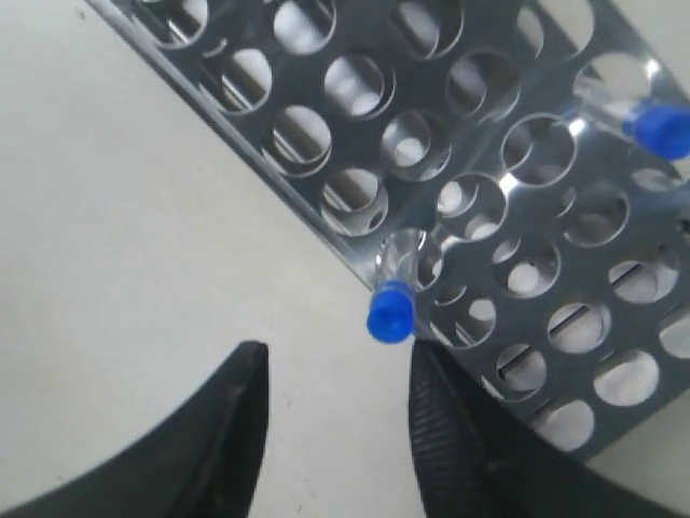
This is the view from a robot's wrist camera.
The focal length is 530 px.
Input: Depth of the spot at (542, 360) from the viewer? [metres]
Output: I'd say 0.174m.
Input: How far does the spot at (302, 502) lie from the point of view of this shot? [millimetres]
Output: 284mm, roughly.
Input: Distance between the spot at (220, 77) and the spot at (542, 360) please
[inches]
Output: About 5.3in.
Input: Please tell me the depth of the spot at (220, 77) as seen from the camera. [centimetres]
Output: That's 15.5cm.
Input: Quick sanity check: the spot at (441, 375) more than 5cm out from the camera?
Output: Yes.
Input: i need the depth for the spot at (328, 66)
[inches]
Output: 6.1in, roughly.
